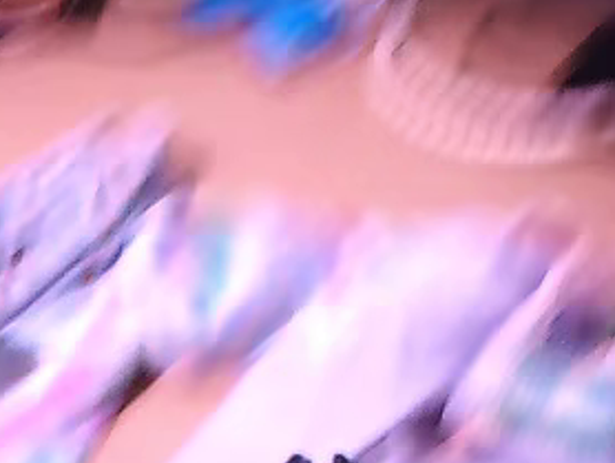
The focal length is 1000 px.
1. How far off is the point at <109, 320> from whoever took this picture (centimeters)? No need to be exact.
about 42 cm
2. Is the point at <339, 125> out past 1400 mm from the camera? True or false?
false
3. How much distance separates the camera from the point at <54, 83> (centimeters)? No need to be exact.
about 66 cm
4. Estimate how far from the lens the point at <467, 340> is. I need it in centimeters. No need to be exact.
about 39 cm
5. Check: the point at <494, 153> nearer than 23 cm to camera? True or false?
false
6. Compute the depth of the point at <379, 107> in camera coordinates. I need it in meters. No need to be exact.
about 0.59 m
